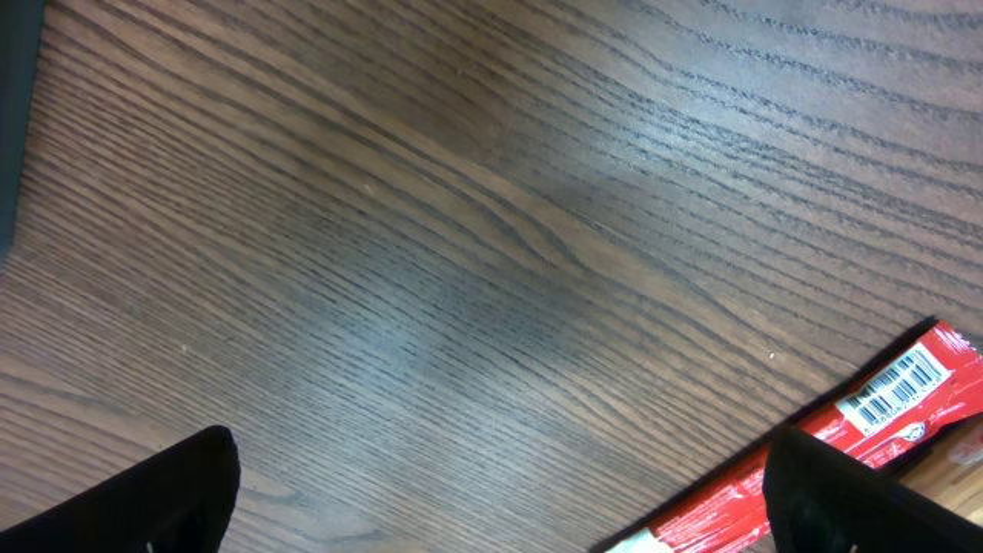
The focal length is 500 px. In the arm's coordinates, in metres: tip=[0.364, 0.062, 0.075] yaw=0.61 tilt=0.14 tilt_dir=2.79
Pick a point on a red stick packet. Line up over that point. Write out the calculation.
Red stick packet: pixel (860, 430)
Where the gripper would land: (510, 295)
Error right in the picture ≈ 0.123 m
Error up in the picture ≈ -0.041 m
Picture right, in the arm's axes = (cos(yaw), sin(yaw)) = (cos(0.61), sin(0.61)) = (0.820, 0.573)
Picture up, in the arm's axes = (-sin(yaw), cos(yaw)) = (-0.573, 0.820)
Move = error right × picture right + error up × picture up = 0.123 × (0.820, 0.573) + (-0.041) × (-0.573, 0.820) = (0.124, 0.037) m
New position = tip + move = (0.364, 0.062) + (0.124, 0.037) = (0.488, 0.099) m
Distance to move = √(0.124² + 0.037²) = 0.129 m
Lined up before moving (within 0.02 m)? 0.129 ≥ 0.02, so no
